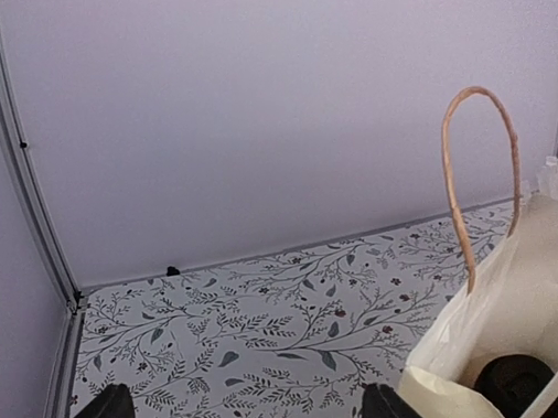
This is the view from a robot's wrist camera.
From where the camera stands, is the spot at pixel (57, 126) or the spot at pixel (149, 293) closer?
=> The spot at pixel (57, 126).
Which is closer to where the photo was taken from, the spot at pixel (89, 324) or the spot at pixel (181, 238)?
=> The spot at pixel (89, 324).
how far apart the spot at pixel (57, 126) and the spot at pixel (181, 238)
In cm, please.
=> ~28.0 cm.
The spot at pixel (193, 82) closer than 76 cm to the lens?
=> Yes.
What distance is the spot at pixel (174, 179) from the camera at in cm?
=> ~58.2 cm.
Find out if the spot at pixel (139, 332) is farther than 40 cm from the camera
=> Yes.
